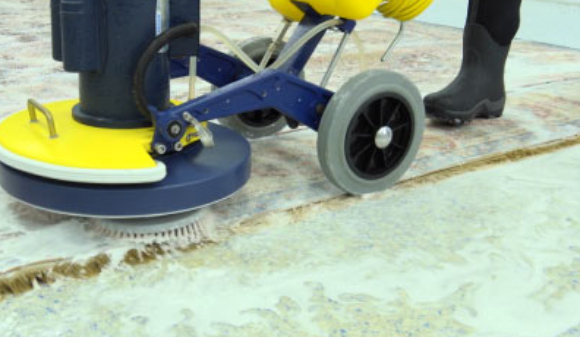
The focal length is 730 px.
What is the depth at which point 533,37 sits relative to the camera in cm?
259

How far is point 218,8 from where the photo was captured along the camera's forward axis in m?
2.92

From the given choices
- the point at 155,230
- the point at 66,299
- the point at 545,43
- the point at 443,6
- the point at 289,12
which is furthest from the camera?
the point at 443,6

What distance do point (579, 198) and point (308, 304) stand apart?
562mm

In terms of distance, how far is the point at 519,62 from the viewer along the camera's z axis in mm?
2125

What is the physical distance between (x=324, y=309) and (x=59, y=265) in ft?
1.04

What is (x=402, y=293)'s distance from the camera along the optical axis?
869mm

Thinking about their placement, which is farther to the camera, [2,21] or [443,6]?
[443,6]

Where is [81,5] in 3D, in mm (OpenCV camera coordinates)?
(-259, -203, 885)

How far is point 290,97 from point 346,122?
0.30 feet

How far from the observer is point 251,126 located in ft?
4.33

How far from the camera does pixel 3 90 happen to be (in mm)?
1603

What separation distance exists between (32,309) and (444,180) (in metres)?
0.71

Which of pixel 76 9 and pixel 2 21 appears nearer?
pixel 76 9

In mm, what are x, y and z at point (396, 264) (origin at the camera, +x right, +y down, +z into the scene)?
(132, 120, 938)

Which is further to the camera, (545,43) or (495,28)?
(545,43)

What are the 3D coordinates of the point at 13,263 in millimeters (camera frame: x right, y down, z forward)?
(-330, 113, 850)

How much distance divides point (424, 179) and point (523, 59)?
3.62ft

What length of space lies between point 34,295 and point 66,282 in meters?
0.04

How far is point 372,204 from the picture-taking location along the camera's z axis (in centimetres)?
112

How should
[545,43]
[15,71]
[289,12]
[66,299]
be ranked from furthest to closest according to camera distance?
1. [545,43]
2. [15,71]
3. [289,12]
4. [66,299]

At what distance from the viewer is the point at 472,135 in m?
1.45

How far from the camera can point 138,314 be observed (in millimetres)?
784
